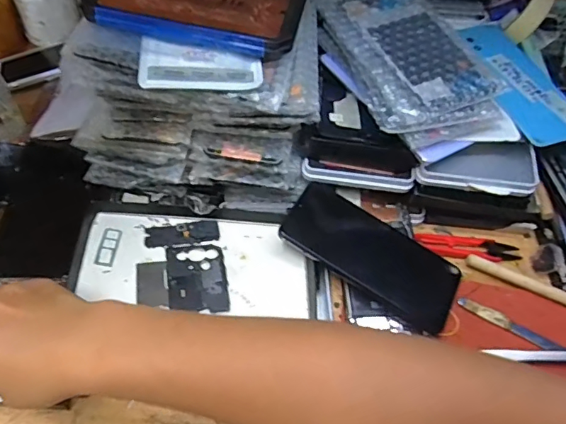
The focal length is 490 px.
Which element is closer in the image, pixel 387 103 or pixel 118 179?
pixel 387 103

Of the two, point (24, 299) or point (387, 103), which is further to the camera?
point (387, 103)

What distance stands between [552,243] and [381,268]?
0.164m

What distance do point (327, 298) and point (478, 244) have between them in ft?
0.507

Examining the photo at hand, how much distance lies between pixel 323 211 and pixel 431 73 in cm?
18.2

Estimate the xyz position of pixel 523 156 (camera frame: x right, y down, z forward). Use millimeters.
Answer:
(206, -47, 445)

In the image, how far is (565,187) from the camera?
0.481 metres

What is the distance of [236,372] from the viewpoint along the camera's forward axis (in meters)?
0.260

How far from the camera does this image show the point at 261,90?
0.373 meters

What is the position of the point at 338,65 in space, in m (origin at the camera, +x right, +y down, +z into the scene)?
(0.051, -0.138, 0.472)

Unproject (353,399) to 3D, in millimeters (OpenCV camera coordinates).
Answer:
(35, 95, 245)

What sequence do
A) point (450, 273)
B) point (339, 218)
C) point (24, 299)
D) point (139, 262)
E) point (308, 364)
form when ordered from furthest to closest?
point (339, 218) → point (450, 273) → point (139, 262) → point (24, 299) → point (308, 364)

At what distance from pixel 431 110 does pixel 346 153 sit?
0.084 metres

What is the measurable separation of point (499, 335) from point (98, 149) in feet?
1.251

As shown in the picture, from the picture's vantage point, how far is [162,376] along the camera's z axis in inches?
10.10

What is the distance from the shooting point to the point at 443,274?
440mm

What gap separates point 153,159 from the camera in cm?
42.3

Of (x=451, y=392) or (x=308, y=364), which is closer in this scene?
(x=451, y=392)

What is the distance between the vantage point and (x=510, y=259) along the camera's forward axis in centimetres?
47.6

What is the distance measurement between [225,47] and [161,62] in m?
0.051

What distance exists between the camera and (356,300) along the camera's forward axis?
1.382 feet

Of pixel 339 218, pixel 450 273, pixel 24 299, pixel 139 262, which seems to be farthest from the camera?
pixel 339 218

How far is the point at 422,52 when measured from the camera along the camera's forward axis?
0.425 m
